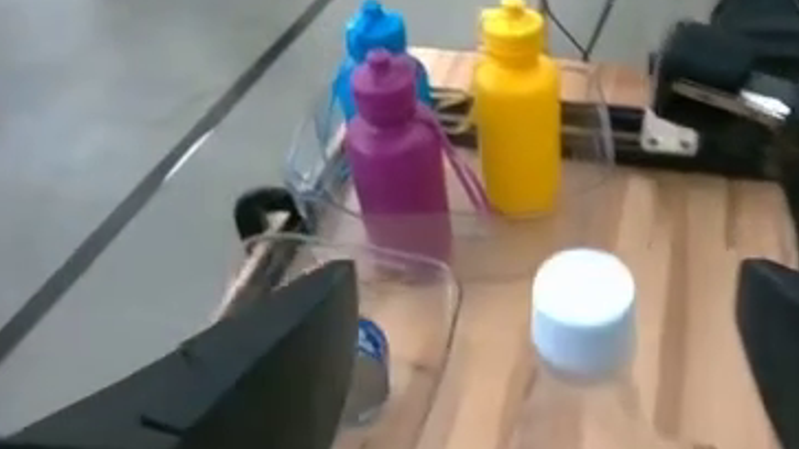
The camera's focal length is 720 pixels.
fingertip plane to the white cap at 579,364 = 7.7 centimeters
the white cap at 579,364 vertical misalignment, end effector frame = 7.0 centimeters down
left or right the white cap at 579,364 = Right
